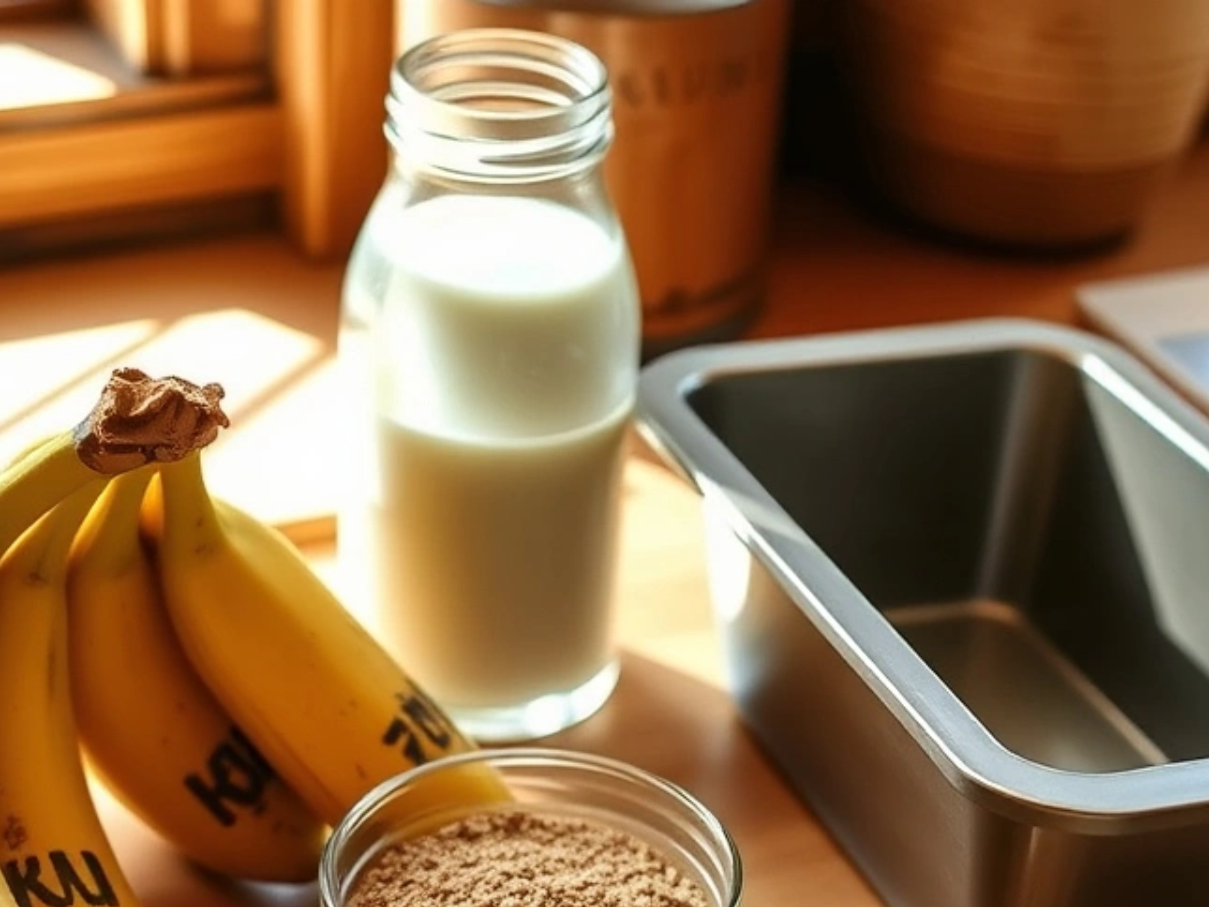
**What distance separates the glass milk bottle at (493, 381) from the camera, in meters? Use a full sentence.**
Measured from the camera, the glass milk bottle at (493, 381) is 0.745 meters away.

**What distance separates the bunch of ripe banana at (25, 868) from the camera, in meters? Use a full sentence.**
Measured from the camera, the bunch of ripe banana at (25, 868) is 0.683 meters away.

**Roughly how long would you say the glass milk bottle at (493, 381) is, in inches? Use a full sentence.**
At full length, the glass milk bottle at (493, 381) measures close to 6.6 inches.

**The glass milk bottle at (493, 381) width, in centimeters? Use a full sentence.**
The width across the glass milk bottle at (493, 381) works out to 6.7 centimeters.

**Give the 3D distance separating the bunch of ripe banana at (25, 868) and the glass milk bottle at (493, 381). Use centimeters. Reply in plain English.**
Straight-line distance, the bunch of ripe banana at (25, 868) to the glass milk bottle at (493, 381): 16.0 centimeters.

